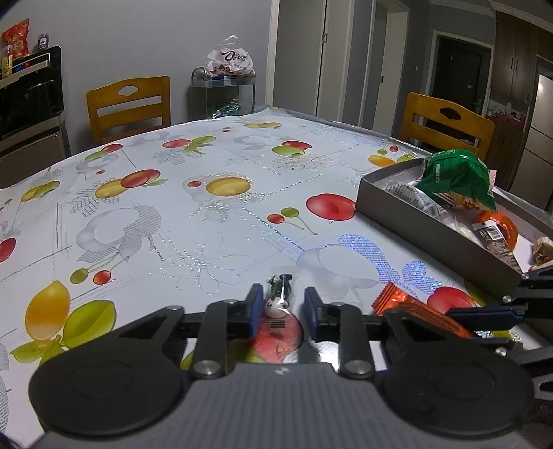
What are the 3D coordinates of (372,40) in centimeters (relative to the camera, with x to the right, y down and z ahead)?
(96.8, -198.3, 200.0)

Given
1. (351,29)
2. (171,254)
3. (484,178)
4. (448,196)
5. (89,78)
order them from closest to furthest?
(171,254)
(484,178)
(448,196)
(89,78)
(351,29)

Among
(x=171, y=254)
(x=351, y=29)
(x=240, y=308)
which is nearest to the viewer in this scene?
(x=240, y=308)

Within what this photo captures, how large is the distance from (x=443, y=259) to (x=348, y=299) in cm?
11.3

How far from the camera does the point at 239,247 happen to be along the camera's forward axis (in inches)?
8.54

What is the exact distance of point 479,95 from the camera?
2446 millimetres

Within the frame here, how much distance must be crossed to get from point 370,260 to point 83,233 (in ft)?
0.95

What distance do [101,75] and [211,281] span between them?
53.60 inches

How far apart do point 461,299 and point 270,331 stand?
6.44 inches

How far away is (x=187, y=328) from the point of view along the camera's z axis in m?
0.09

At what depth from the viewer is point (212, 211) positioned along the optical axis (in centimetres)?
26.1

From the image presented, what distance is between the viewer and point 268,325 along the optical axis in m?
0.15

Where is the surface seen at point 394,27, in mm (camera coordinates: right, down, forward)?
(1496, -2649, 2288)

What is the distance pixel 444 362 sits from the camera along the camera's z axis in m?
0.05

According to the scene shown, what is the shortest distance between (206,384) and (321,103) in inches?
104.33

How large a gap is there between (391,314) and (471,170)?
264 millimetres

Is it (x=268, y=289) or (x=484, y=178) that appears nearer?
(x=268, y=289)

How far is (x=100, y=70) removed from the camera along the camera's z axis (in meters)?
0.85

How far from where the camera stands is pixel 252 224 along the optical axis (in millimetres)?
246

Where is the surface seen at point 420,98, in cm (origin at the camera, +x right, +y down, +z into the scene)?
(63.0, -58.7, 90.7)

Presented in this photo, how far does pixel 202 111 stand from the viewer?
4.411 feet

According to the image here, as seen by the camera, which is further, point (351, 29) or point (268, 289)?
point (351, 29)
